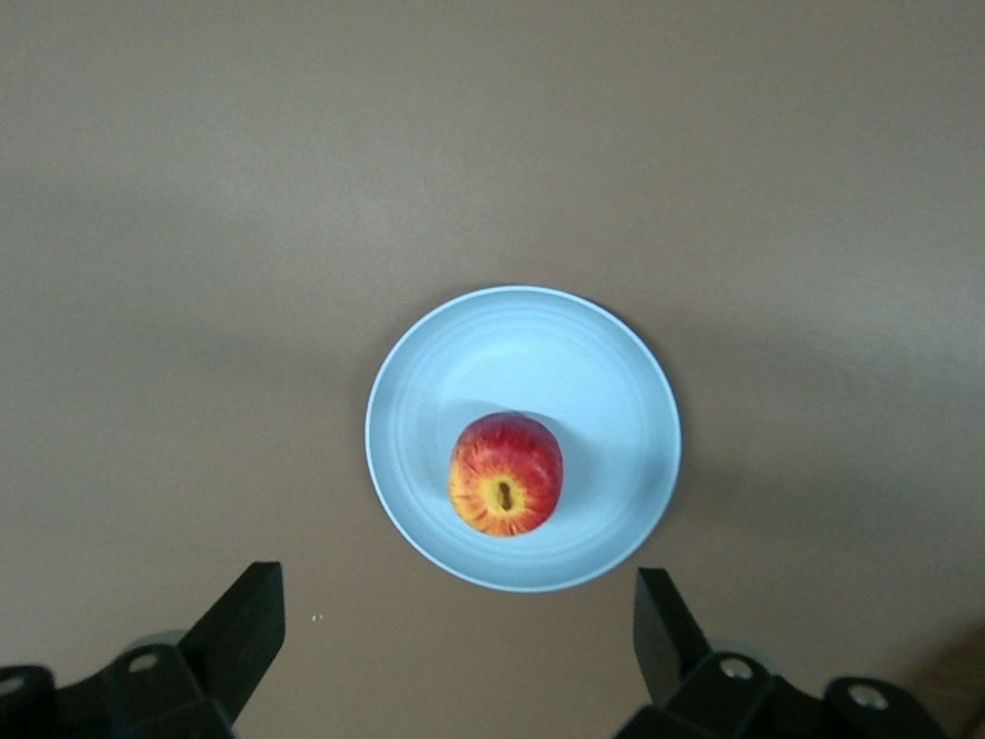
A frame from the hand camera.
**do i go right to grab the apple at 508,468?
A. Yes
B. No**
A

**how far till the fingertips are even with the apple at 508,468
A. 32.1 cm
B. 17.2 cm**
B

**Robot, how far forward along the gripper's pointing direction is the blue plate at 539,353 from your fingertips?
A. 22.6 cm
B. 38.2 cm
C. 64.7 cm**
A

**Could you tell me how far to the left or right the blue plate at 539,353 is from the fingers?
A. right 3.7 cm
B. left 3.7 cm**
A

